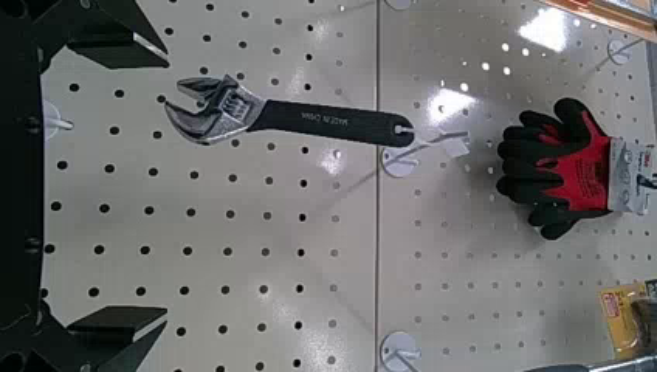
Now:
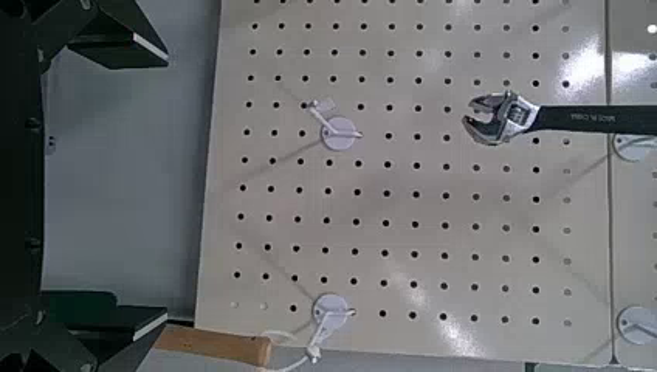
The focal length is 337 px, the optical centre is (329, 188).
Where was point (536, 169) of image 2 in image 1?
[304, 183]
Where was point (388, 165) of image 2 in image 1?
[110, 169]
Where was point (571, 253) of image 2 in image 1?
[337, 278]
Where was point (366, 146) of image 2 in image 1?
[77, 142]
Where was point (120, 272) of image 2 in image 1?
out of view
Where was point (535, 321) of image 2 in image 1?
[296, 363]
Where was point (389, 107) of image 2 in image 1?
[119, 93]
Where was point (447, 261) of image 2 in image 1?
[187, 297]
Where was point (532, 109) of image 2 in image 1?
[257, 102]
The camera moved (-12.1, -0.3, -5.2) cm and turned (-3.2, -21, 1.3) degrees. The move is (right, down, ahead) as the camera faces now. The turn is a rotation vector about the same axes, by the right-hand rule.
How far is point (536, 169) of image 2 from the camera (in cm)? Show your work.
In image 1: (304, 183)
Lens distortion: small
Without the rotation = (304, 183) rotated by (3.2, 21, -1.3) degrees = (430, 162)
Disparity in x = 430 - 536 = -106 px
Pixels from centre = 430 - 329 = 101 px
Depth = (focal length · move right - pixels from centre · move ahead) / disparity = (337 · (-12.1) - 101 · (-5.2)) / (-106) = (-4077.7 - (-525.2)) / (-106) = -3552.5 / (-106) = 33.5 cm
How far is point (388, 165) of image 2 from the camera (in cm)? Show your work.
In image 1: (110, 169)
Lens distortion: small
Without the rotation = (110, 169) rotated by (3.2, 21, -1.3) degrees = (256, 157)
Disparity in x = 256 - 388 = -132 px
Pixels from centre = 256 - 329 = -73 px
Depth = (focal length · move right - pixels from centre · move ahead) / disparity = (337 · (-12.1) - (-73) · (-5.2)) / (-132) = (-4077.7 - 379.6) / (-132) = -4457.3 / (-132) = 33.8 cm
